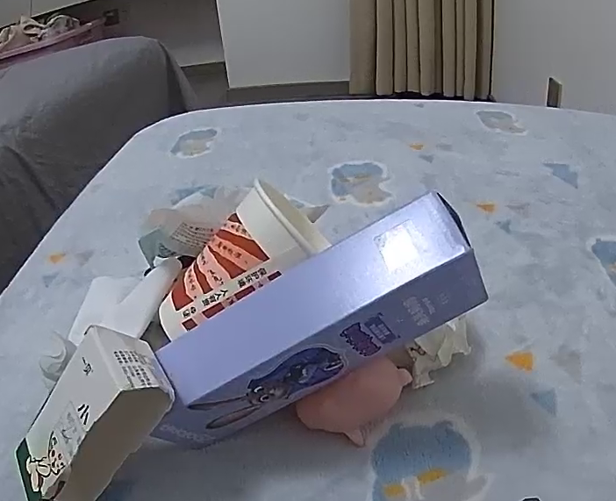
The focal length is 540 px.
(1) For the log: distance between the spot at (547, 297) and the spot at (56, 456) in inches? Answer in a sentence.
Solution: The estimated distance from the spot at (56, 456) to the spot at (547, 297) is 11.3 in.
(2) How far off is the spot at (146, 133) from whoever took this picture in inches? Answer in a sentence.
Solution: The camera's distance to the spot at (146, 133) comes out to 24.9 in.
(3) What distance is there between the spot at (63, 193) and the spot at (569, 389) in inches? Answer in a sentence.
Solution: From the spot at (63, 193) to the spot at (569, 389) it is 33.1 in.
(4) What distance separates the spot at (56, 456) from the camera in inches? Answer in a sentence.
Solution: The camera's distance to the spot at (56, 456) comes out to 7.5 in.
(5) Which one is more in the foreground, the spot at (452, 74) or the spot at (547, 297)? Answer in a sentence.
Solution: Of the spot at (452, 74) and the spot at (547, 297), the one in front from the camera's view is the spot at (547, 297).
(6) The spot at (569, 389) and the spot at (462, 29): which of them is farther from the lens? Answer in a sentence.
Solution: Ranking the spot at (569, 389) and the spot at (462, 29) by depth, the farther comes out as the spot at (462, 29).
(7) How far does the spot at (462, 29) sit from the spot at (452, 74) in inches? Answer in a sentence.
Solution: The distance of the spot at (452, 74) from the spot at (462, 29) is about 7.3 in.
